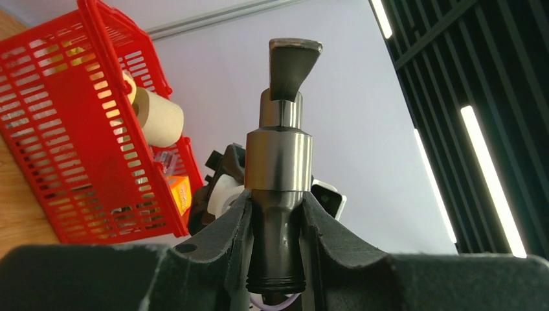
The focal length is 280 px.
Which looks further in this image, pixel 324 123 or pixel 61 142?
pixel 324 123

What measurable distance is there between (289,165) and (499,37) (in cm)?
249.5

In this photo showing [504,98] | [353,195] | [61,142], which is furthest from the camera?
[504,98]

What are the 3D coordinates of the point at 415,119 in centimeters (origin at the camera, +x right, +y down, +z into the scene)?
(145.7, -41.2, 297.4)

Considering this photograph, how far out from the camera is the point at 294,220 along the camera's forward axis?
0.382ft

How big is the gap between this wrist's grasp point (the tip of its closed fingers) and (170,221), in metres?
0.443

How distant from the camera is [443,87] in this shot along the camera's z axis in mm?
2509

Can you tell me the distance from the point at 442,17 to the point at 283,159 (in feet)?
9.145

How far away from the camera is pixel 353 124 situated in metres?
0.890

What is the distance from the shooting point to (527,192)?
187.0 centimetres

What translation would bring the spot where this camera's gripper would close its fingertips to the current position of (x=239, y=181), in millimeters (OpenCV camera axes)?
(-39, 6, 132)

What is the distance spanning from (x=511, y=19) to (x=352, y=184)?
181.7cm

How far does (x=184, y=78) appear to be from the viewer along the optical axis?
862 mm

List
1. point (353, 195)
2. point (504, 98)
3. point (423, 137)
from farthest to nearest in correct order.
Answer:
point (423, 137) > point (504, 98) > point (353, 195)

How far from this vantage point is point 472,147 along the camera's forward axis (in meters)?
2.283

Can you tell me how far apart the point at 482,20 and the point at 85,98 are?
96.21 inches

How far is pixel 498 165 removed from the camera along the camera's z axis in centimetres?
205.9

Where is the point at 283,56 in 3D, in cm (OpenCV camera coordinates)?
(0.1, -3.9, 10.7)

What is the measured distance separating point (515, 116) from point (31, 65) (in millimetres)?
2507

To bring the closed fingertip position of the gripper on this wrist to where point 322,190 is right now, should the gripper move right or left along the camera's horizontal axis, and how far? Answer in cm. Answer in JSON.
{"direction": "right", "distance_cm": 5.2}

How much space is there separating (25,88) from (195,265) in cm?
59.9

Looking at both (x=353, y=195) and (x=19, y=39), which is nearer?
(x=19, y=39)

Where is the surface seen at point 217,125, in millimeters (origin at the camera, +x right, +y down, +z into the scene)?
(-191, -101, 859)

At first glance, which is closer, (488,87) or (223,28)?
(223,28)

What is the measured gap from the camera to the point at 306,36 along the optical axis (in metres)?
0.899

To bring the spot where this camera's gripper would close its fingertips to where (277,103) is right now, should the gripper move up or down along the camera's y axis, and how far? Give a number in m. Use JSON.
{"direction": "up", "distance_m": 0.041}

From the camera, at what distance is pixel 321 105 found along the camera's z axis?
887 millimetres
